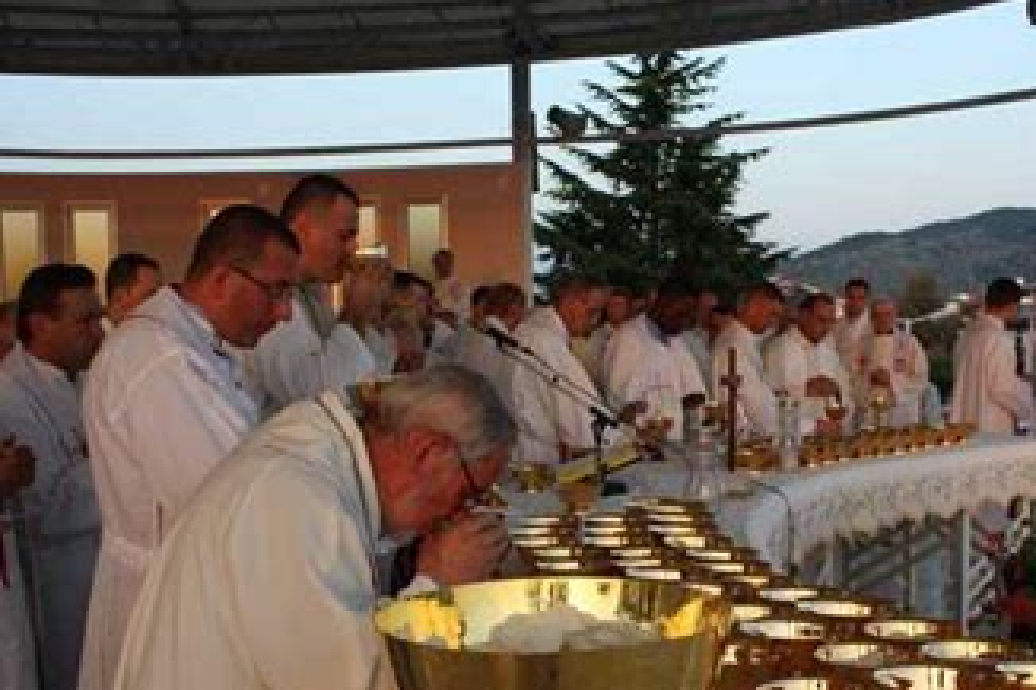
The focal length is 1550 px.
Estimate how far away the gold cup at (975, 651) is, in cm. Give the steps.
Opposite edges: (920, 648), (1031, 655)
True span ≈ 16.4 cm
Span in pixels = √((1031 - 920)² + (655 - 648)²) = 111 px
Depth = focal length · true span / span in pixels = 1550 · 16.4 / 111 = 229.0 cm
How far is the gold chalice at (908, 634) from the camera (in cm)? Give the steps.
Opposite edges: (862, 634), (952, 634)
True span ≈ 13.7 cm
Span in pixels = 952 - 862 = 90 px
Depth = focal length · true span / span in pixels = 1550 · 13.7 / 90 = 235.9 cm
